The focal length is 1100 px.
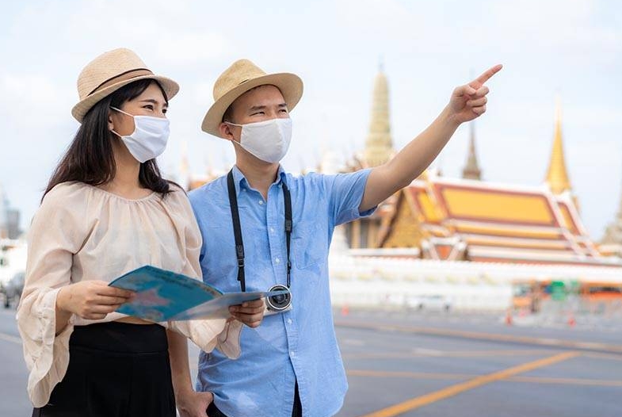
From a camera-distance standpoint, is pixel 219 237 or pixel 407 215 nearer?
pixel 219 237

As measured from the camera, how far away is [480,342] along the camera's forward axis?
19674mm

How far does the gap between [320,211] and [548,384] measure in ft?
29.3

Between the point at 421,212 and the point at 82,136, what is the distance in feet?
180

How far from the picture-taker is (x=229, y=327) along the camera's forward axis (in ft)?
10.4

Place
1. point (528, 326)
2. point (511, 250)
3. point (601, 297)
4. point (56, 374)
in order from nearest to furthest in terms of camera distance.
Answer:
point (56, 374) < point (528, 326) < point (601, 297) < point (511, 250)

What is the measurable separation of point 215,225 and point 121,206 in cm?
38

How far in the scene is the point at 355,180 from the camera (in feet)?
11.7

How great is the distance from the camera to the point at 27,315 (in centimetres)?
291

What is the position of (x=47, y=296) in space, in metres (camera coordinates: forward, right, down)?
(2.85, -0.68, 0.23)

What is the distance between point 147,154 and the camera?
3159mm

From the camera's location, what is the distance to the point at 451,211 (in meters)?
56.7

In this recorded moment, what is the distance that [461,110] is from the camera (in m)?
3.50

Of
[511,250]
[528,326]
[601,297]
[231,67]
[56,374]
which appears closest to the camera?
[56,374]

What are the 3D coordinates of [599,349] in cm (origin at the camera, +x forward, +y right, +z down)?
(1844, 484, 236)

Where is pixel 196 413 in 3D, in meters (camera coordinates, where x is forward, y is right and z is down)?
(3.22, -0.33, 0.60)

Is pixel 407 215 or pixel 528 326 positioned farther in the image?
pixel 407 215

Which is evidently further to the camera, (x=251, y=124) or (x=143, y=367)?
(x=251, y=124)

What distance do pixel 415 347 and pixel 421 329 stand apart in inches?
286

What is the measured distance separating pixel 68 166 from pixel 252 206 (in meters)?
0.59

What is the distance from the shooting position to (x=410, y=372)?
13.0 m

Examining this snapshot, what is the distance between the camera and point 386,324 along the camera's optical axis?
91.5 feet

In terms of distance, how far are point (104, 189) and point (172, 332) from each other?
0.45 meters
